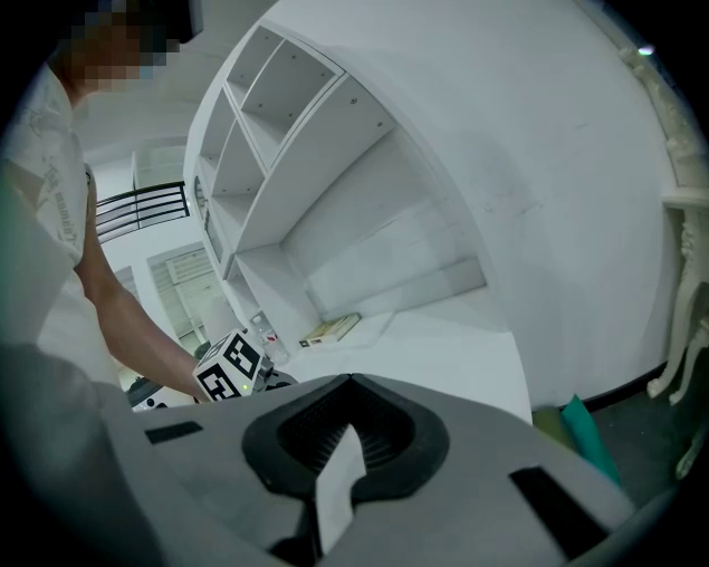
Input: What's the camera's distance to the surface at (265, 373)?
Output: It's about 22.2 cm away.
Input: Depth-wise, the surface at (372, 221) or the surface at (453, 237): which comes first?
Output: The surface at (453, 237).
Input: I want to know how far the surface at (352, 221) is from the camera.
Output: 54.3 cm, roughly.
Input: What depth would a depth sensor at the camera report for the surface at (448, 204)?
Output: Looks like 38.1 cm.
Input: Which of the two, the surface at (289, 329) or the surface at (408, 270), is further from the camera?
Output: The surface at (289, 329) is the farther one.
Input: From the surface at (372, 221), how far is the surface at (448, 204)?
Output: About 22.5 cm, straight-line.
